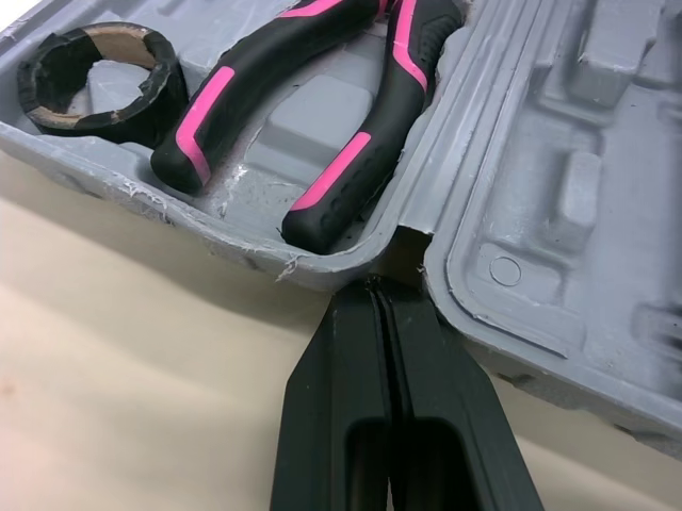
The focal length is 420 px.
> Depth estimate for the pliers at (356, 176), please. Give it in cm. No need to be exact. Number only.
10
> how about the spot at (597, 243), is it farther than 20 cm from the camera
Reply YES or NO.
NO
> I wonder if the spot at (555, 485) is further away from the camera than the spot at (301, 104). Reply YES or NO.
NO
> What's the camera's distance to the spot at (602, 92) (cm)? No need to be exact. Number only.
12
